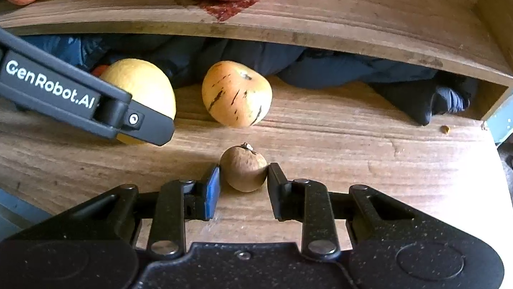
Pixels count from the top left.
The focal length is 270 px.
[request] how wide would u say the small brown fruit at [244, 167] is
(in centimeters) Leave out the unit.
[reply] 2.7
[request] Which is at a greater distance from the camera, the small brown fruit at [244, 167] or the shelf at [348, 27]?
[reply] shelf
